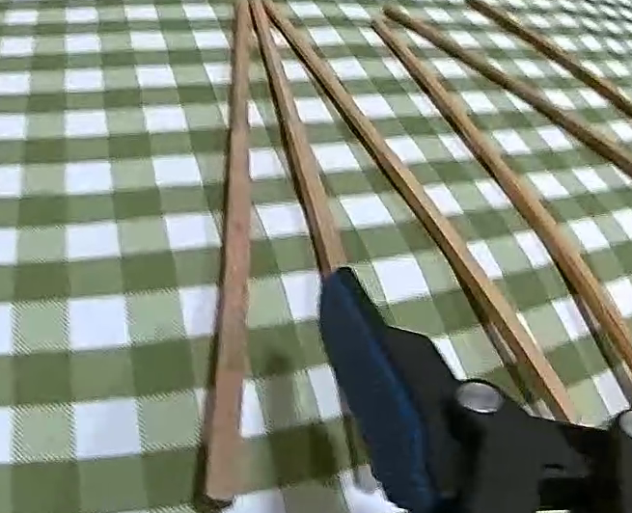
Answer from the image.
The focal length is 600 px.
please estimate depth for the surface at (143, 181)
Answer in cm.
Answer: 18.1 centimetres.
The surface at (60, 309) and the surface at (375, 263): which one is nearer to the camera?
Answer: The surface at (60, 309).
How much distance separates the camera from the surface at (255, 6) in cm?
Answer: 27.7 centimetres.
